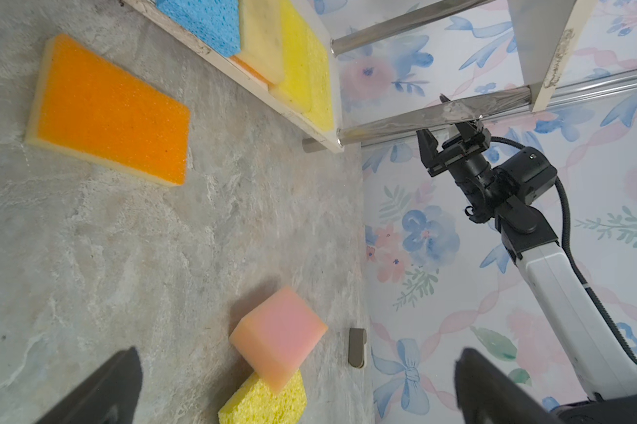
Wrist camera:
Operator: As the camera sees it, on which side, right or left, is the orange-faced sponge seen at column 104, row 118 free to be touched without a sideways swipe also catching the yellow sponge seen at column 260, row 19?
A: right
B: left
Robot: B
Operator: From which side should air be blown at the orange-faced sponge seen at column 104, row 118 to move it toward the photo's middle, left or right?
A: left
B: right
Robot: A
